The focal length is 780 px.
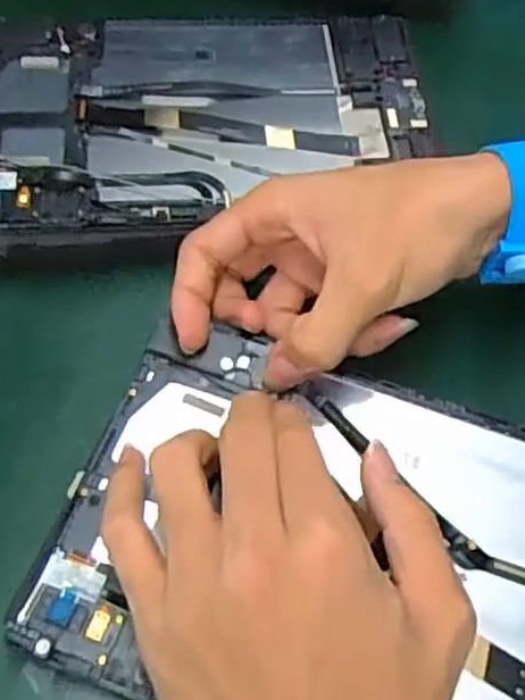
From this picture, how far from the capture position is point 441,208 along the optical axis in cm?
31.0

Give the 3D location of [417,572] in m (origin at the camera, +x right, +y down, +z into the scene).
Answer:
(0.053, 0.076, 0.273)

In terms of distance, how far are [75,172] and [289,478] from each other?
8.18 inches

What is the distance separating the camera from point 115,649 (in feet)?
0.944

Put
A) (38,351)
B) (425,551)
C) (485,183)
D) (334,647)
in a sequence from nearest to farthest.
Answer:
(334,647) < (425,551) < (485,183) < (38,351)

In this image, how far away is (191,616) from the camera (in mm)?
247

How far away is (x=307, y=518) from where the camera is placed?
9.75 inches

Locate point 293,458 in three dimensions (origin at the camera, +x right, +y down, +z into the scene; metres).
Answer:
(0.011, 0.037, 0.271)

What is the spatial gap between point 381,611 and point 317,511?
0.115 ft

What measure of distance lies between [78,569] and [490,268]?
0.699 ft

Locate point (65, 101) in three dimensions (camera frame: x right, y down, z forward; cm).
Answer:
(-10.7, -13.5, 41.7)

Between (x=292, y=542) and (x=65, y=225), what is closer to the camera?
(x=292, y=542)

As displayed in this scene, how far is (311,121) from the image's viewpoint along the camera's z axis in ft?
1.364

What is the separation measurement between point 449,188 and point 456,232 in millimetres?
19

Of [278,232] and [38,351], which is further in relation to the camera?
[38,351]

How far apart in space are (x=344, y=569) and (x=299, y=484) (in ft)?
0.107

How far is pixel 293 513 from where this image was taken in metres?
0.249

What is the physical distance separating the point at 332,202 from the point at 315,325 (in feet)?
0.182

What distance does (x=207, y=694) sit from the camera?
244 millimetres

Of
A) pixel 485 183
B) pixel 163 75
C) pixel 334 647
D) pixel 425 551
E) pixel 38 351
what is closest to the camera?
pixel 334 647

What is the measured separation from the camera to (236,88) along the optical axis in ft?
1.379

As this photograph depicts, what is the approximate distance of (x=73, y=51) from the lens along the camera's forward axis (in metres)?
0.425

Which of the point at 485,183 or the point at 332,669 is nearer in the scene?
the point at 332,669
